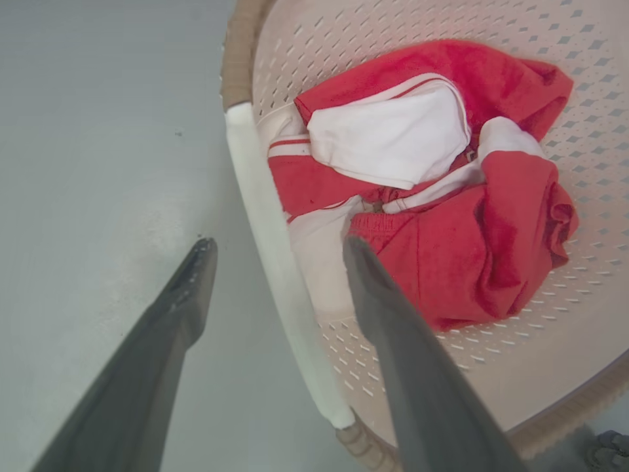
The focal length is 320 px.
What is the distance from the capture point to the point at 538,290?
10.80 inches

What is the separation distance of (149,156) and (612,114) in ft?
1.27

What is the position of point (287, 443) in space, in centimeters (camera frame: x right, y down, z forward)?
(-2.5, 19.1, 29.6)

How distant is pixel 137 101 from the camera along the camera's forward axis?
0.852 feet

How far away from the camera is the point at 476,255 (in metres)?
0.25

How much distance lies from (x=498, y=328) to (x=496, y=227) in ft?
0.26

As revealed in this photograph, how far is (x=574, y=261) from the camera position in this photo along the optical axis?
28.1cm

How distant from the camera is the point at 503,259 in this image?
0.25 m

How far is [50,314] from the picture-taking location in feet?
0.81

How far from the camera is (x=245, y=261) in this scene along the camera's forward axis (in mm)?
283

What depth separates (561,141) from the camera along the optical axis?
297mm

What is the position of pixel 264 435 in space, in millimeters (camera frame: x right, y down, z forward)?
(-45, 181, 291)

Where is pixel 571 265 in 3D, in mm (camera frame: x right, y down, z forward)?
(216, 25, 280)

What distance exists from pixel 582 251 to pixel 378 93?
0.714 feet

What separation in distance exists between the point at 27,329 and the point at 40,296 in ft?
0.10

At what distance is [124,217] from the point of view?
0.26 metres

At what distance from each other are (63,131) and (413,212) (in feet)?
0.98

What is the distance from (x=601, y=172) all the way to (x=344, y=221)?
0.22 meters
